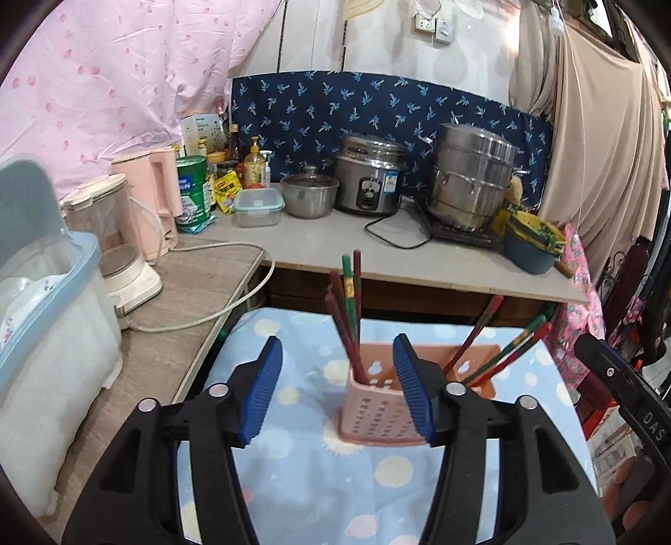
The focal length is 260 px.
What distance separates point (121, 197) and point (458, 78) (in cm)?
127.9

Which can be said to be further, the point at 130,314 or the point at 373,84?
the point at 373,84

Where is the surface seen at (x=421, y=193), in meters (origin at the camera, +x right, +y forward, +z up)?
(0.377, 1.060, 0.345)

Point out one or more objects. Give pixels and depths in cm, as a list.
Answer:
- blue dotted cloth (294, 482): 23.3 cm
- counter (378, 252): 65.3 cm
- steel cooker (369, 176): 75.2 cm
- pink holder (380, 413): 23.9 cm

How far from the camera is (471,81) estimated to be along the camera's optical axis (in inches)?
31.88

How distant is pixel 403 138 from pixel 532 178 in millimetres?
594

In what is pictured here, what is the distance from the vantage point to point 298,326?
46.7cm

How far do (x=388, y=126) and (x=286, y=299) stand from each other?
2.506ft

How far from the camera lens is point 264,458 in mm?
256

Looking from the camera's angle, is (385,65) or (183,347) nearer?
(183,347)

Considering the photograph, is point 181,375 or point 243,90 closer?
point 181,375

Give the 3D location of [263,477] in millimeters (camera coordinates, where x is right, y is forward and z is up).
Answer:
(-90, 233, -253)

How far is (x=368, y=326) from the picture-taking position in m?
0.478

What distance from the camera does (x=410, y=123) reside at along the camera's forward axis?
2.868 ft

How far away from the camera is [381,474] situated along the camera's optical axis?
24.8 centimetres

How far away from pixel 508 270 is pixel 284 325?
0.656 m

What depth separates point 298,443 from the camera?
28.1 cm

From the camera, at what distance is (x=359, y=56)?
81.5 centimetres
